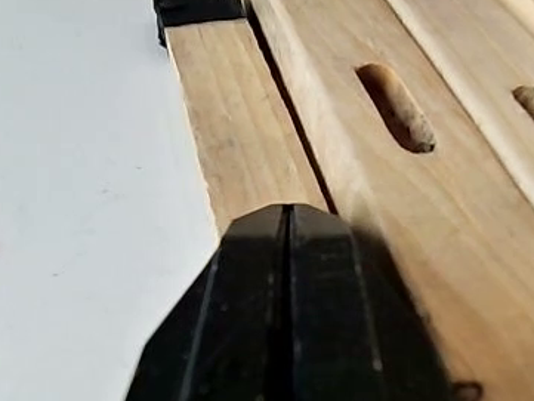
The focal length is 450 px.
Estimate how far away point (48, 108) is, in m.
0.123
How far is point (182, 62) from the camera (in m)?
0.126
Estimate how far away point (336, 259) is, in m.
0.077
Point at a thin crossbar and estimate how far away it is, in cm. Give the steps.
Position in the image: (237, 120)
Endpoints: (188, 116), (283, 88)
Apparent size = sqrt((283 - 188)^2 + (116 - 88)^2) = 99 px
Real size: about 2.6 cm
Depth = focal length * real size / apparent size = 450 * 2.6 / 99 = 11.8 cm
